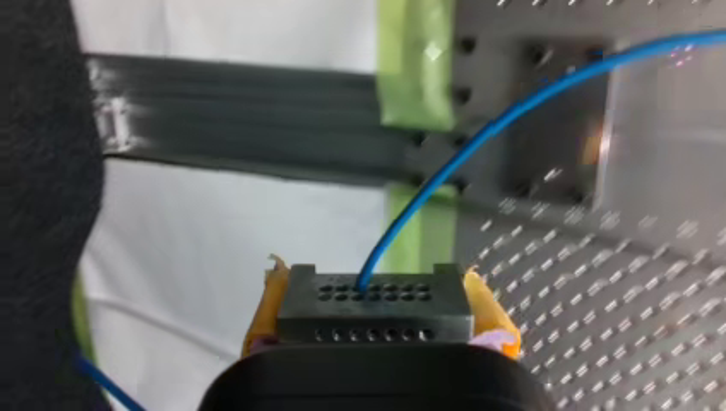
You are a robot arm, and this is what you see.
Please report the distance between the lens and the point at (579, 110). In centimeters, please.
Close to 29.5 centimeters.
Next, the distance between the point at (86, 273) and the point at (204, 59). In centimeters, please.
30.5 centimeters
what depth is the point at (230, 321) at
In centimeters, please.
It's roughly 48.7 centimeters from the lens.
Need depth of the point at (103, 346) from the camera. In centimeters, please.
59.6 centimeters from the camera.
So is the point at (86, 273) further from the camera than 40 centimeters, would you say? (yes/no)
Yes.
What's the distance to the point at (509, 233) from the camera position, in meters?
0.337 meters from the camera.
